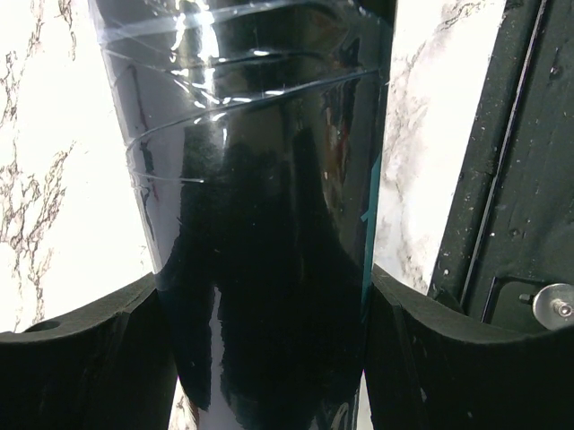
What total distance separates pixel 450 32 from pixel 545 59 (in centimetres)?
5.7

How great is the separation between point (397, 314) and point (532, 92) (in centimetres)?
19.4

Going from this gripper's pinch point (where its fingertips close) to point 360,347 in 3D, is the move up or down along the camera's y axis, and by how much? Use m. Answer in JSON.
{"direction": "down", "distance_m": 0.020}

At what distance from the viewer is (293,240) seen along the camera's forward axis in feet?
0.261

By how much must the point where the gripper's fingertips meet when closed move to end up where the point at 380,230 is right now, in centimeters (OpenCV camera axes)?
(6.7, -1.1, 8.4)

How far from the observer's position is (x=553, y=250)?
0.696 feet

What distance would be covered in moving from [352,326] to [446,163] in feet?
0.529

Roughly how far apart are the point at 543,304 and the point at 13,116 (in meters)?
0.414

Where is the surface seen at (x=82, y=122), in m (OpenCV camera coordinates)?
(-0.162, -0.076, 0.273)

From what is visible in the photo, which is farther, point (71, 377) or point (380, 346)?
point (380, 346)

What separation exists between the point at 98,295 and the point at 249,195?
26.8cm

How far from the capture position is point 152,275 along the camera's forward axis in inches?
4.54

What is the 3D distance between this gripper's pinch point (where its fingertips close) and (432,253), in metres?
0.127

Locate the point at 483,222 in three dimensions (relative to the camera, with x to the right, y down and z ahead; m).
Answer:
(0.124, 0.002, 0.222)

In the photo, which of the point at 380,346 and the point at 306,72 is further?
the point at 380,346

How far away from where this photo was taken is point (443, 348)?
0.217 ft

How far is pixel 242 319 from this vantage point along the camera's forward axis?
0.282 ft

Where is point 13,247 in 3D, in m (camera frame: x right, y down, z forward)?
(-0.239, 0.025, 0.301)

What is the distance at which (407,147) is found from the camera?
0.735 feet

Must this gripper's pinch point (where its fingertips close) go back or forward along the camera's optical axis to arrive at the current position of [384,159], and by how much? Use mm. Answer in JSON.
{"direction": "forward", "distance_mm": 79}

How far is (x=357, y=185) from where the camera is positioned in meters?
0.082

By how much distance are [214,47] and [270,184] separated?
1.09 inches

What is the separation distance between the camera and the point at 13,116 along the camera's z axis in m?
0.287

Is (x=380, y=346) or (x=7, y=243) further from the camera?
(x=7, y=243)

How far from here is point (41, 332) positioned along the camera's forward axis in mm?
69

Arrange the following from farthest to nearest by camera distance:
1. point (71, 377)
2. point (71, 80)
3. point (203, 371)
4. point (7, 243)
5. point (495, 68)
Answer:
point (7, 243), point (71, 80), point (495, 68), point (203, 371), point (71, 377)

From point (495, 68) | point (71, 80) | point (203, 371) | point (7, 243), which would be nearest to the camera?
point (203, 371)
